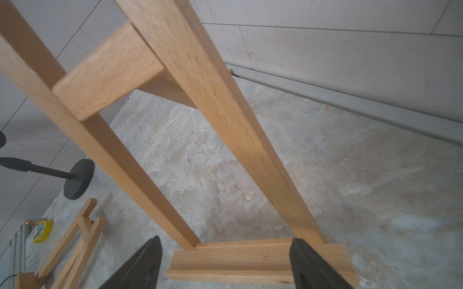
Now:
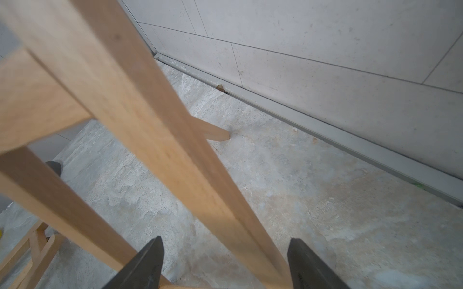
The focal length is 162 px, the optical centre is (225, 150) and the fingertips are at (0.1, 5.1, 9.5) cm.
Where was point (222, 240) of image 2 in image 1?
[253, 175]
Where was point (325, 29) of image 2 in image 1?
out of view
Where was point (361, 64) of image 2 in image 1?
[369, 23]
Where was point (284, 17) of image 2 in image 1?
out of view
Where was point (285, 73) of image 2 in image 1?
[294, 46]
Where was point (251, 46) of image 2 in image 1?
[258, 25]
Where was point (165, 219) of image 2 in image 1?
[191, 195]
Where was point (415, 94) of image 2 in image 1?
[424, 45]
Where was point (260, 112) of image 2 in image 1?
[271, 89]
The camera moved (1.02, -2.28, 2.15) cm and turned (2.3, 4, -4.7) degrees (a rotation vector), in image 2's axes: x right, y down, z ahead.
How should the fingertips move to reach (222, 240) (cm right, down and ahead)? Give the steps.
In image 1: (253, 175)
Lens distortion: small
Without the rotation = (253, 175) rotated by (-2.3, -4, 4.7) degrees = (239, 183)
Parallax in y = 183 - 240 = -57 px
Pixels from centre = 183 - 150 = 33 px
Depth = (focal length * move down - pixels from centre * move ahead) / parallax = (162 * (-2.28) - 33 * 2.15) / (-57) = (-369.36 - 70.95) / (-57) = -440.31 / (-57) = 7.7 cm
Right of the camera: about -0.1 cm
Down from the camera: about 4.0 cm
Offset = (right, down, depth) - fingertips = (-0.1, 4.0, 7.7) - (0.1, 5.1, 9.5) = (-0.2, -1.1, -1.8) cm
Between the fingers? maybe
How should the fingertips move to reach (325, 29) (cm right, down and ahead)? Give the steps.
In image 1: out of view, so can't triangulate
Depth by eye: about 15.9 cm
Right of the camera: about 9.9 cm
Down from the camera: about -11.2 cm
Offset = (right, down, depth) - fingertips = (9.9, -11.2, 15.9) - (0.1, 5.1, 9.5) = (9.8, -16.3, 6.4) cm
Between the fingers? no
